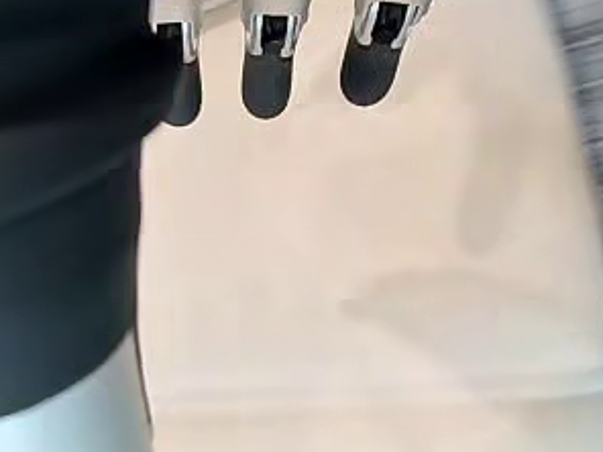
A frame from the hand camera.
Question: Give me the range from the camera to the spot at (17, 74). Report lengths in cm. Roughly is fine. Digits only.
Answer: 5

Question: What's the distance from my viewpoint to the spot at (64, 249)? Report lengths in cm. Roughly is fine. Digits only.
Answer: 6

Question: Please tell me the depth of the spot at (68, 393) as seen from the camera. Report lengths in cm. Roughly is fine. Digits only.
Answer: 6

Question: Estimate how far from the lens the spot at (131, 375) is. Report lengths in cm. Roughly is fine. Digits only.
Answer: 7

